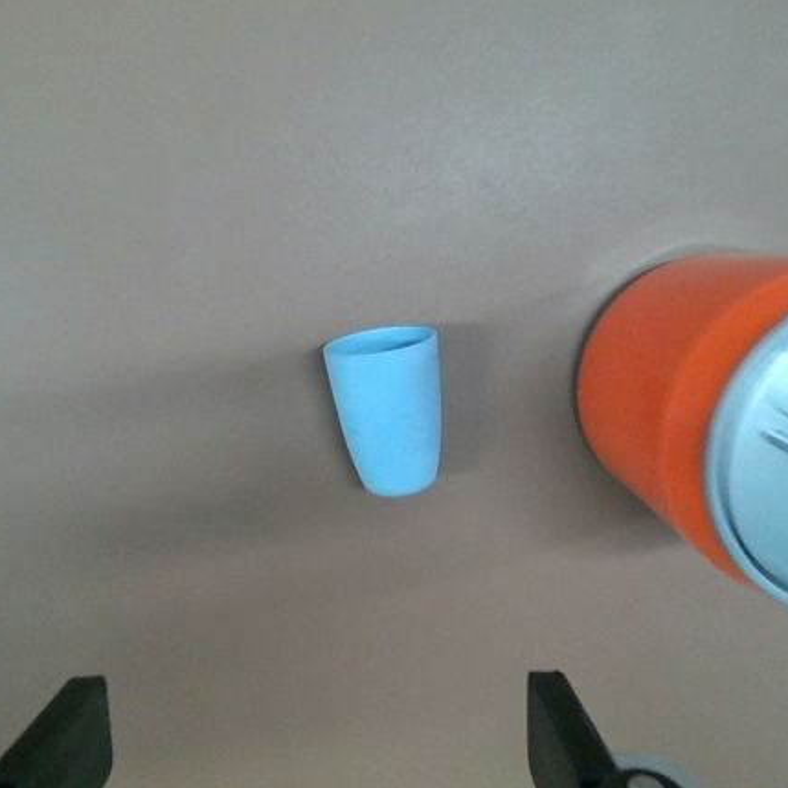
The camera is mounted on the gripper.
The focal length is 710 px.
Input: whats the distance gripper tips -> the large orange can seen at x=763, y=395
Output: About 25.4 centimetres straight-line.
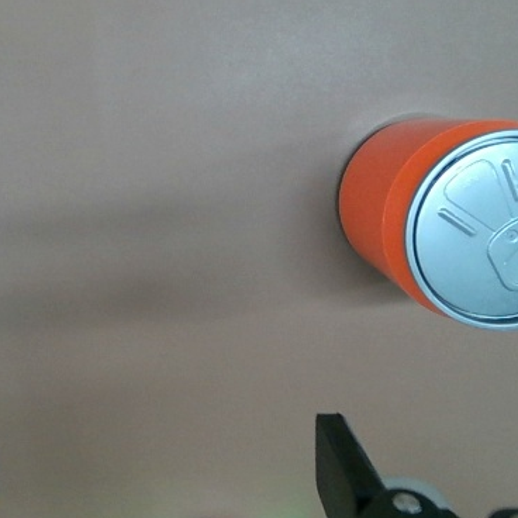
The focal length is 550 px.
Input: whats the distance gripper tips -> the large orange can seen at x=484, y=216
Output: About 37.2 centimetres straight-line.
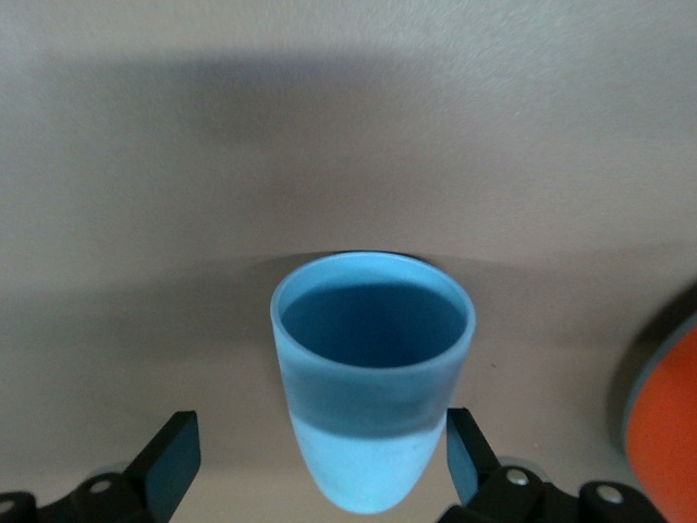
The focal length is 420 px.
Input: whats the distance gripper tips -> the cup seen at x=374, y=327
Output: About 5.0 centimetres straight-line.
